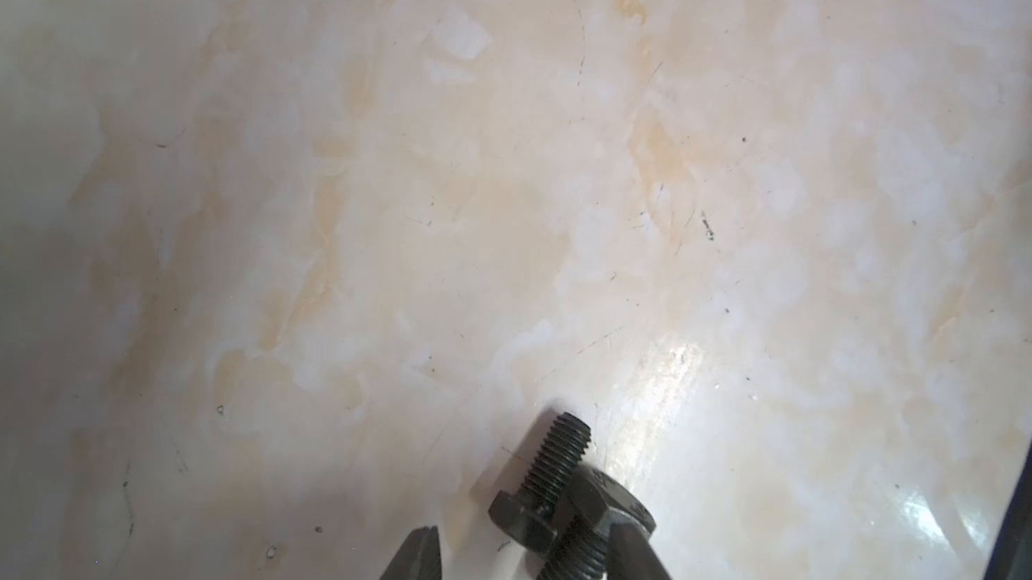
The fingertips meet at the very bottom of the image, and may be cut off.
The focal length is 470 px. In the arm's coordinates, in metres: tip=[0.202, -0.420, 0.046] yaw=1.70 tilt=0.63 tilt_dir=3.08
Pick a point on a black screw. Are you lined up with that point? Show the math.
Black screw: pixel (575, 567)
Where the gripper would land if lowered vertically: (501, 526)
Offset right in the image ≈ 0.018 m
Offset up in the image ≈ -0.009 m
Image right, in the arm's axes = (cos(yaw), sin(yaw)) = (cos(1.70), sin(1.70)) = (-0.129, 0.992)
Image up, in the arm's axes = (-sin(yaw), cos(yaw)) = (-0.992, -0.129)
Move = offset right × image right + offset up × image up = 0.018 × (-0.129, 0.992) + (-0.009) × (-0.992, -0.129) = (0.007, 0.019) m
Target = tip + move = (0.202, -0.420) + (0.007, 0.019) = (0.209, -0.401) m
Length of the move = √(0.007² + 0.019²) = 0.02025 m
Lined up (within 0.02 m)? 0.02025 ≥ 0.02, so no
